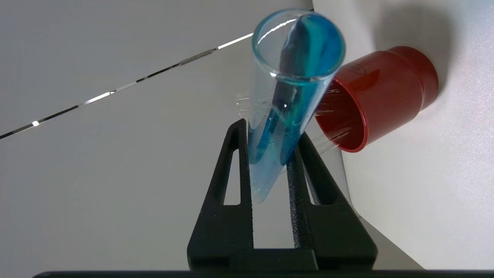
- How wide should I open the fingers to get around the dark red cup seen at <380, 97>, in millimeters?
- 73 mm.
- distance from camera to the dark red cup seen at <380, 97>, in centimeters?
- 21 cm.
